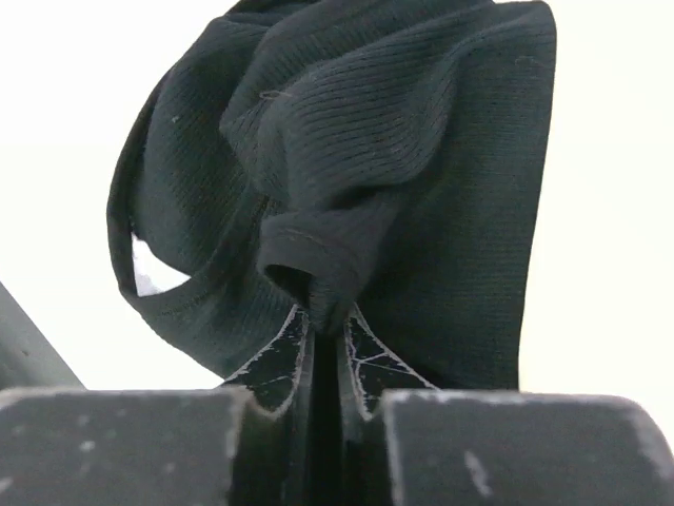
* **viewer distance to the black underwear at <361, 158> (metres):** 0.123
* **the point at <486, 172> range from camera (metres):** 0.144
* **range to the point at <189, 170> (metres):** 0.146
* **viewer distance to the point at <35, 370> (metres):** 0.174
